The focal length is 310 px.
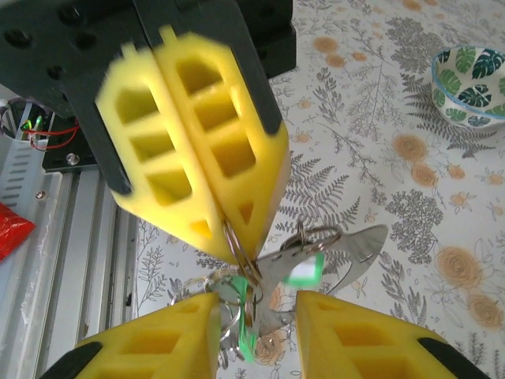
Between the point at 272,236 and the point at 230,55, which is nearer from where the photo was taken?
the point at 230,55

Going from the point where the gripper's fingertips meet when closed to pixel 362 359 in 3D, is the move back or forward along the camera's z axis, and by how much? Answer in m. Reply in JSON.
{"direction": "back", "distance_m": 0.035}

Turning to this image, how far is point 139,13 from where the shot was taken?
0.269 ft

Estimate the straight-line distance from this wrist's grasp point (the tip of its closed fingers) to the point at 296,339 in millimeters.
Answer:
196

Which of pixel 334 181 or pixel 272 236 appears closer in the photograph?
pixel 272 236

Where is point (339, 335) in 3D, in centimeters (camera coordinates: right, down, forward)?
(1.9, 3.4, 7.0)

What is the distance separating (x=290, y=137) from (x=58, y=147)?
0.27 meters

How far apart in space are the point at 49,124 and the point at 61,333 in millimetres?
259

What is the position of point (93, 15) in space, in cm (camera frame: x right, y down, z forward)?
(-4.5, -4.8, 8.5)

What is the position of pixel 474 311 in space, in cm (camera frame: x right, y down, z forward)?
(19.8, 11.0, 27.5)

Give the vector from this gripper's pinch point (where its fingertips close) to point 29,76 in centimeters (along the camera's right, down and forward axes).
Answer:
(-7.1, -7.0, 0.1)

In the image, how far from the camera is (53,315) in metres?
0.27

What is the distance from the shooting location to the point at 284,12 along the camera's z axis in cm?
11.4

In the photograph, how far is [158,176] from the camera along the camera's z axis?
0.08 m

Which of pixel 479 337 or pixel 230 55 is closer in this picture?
pixel 230 55

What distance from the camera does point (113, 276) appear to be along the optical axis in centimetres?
29.0

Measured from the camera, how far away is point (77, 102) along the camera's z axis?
0.271 feet

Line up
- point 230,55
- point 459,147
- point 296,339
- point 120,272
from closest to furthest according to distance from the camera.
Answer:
1. point 230,55
2. point 296,339
3. point 120,272
4. point 459,147

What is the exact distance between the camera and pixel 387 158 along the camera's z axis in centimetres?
36.3

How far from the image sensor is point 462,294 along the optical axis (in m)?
0.28

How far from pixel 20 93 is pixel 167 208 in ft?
0.21

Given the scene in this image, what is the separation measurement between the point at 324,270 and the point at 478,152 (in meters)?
0.25

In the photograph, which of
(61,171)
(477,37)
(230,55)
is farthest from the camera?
(477,37)

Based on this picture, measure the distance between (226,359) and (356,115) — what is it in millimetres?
318

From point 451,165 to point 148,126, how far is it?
379 mm

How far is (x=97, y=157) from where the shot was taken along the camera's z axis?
0.08 m

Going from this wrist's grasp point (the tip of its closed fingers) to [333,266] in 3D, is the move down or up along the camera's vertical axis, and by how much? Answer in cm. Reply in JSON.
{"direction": "down", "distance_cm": 3.9}
